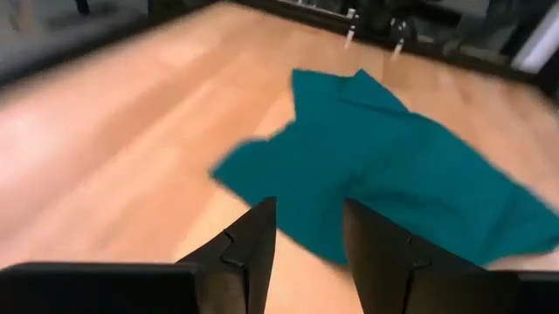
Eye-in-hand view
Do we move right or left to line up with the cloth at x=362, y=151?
Right
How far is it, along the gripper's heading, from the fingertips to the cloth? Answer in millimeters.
Roughly 206 millimeters
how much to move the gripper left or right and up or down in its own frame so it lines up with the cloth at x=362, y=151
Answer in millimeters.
79 millimeters right / 44 millimeters down
